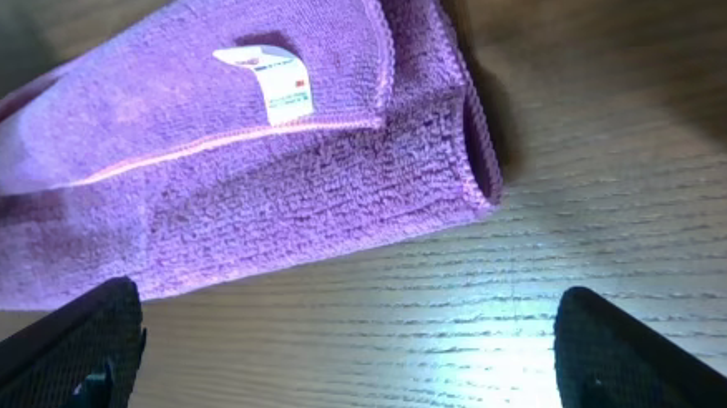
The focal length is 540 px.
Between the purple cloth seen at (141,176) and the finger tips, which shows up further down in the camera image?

the finger tips

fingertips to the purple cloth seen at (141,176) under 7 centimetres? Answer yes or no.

no

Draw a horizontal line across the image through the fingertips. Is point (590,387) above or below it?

below

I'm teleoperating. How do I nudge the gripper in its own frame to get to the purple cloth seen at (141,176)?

8.8 centimetres to the left, 4.3 centimetres down and 12.9 centimetres forward

